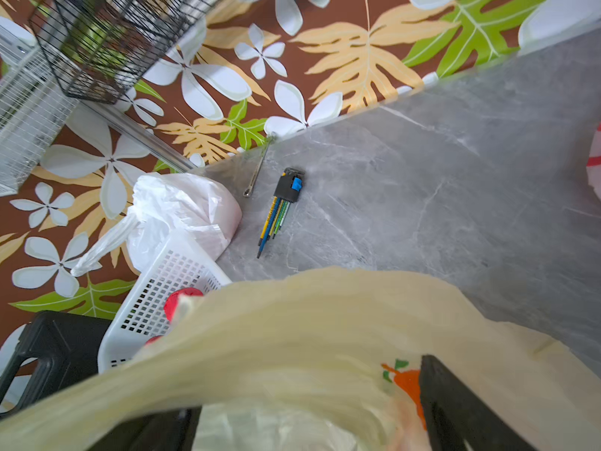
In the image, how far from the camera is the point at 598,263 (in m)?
0.22

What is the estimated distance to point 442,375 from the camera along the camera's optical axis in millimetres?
80

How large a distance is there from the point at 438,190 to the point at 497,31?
24.0 cm

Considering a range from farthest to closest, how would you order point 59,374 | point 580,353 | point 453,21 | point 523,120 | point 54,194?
point 54,194, point 59,374, point 453,21, point 523,120, point 580,353

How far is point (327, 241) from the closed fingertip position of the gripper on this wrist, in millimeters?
316

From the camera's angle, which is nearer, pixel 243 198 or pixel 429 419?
pixel 429 419

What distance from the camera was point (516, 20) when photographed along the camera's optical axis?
33.9 cm

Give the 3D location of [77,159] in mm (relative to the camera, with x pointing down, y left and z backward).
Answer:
(-152, 555, -649)

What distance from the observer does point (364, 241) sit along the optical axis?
367 mm

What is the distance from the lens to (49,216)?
1.970 ft

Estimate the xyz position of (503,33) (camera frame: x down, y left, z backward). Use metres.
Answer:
(-0.259, -0.293, -0.354)

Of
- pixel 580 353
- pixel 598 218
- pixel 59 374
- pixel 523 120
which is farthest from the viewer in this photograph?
pixel 59 374

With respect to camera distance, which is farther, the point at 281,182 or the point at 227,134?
the point at 227,134

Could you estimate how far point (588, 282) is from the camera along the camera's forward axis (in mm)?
219

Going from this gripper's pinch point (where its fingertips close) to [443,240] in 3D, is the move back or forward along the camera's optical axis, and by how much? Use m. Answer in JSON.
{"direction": "forward", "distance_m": 0.210}

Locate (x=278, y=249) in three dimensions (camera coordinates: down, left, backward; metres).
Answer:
(0.041, 0.038, -0.463)

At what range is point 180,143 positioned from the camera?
2.550 feet

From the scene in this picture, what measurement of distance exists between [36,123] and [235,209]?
373 millimetres

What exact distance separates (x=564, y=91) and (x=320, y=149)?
352mm

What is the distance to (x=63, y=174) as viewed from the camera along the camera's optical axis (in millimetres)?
625

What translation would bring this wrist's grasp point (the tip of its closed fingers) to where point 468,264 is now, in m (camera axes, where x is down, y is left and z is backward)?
(-0.010, -0.186, -0.185)

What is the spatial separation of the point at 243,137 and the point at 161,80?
0.21 meters

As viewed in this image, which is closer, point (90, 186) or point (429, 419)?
point (429, 419)

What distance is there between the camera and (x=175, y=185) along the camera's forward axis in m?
0.49

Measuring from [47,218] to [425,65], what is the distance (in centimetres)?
84.3

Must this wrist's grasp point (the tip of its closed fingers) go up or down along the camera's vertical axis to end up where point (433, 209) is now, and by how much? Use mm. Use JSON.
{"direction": "up", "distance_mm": 70}

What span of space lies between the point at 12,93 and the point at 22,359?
1.623 ft
